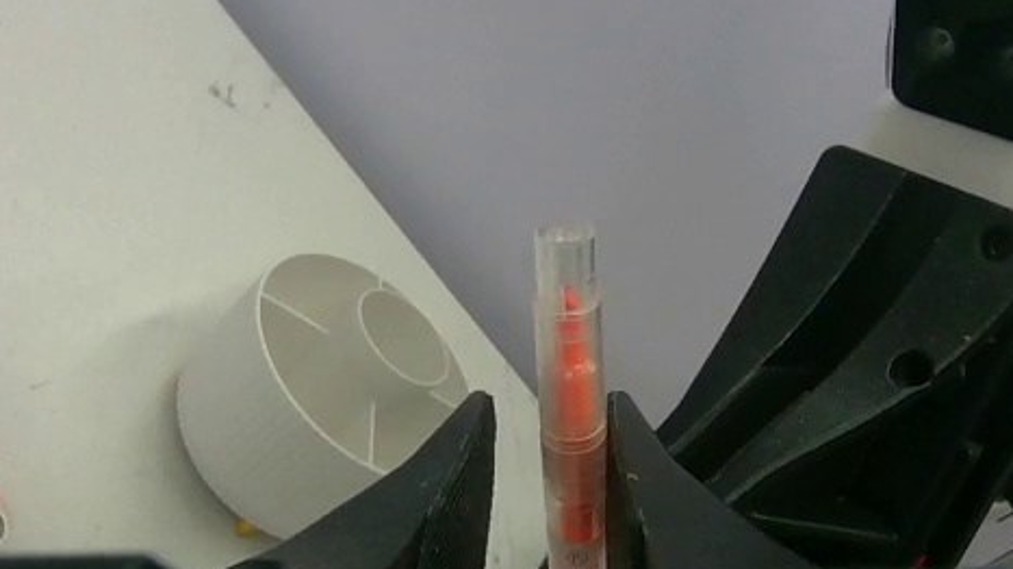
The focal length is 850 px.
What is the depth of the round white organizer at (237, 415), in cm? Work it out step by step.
True span ≈ 14.0 cm
Opposite edges: (212, 489), (404, 297)
Span in pixels = √((404 - 212)² + (489 - 297)²) = 272 px
Distance from the camera = focal length · true span / span in pixels = 850 · 14.0 / 272 = 43.8 cm
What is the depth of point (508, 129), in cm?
77.2
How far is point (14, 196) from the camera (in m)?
0.458
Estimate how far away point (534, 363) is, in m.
0.816
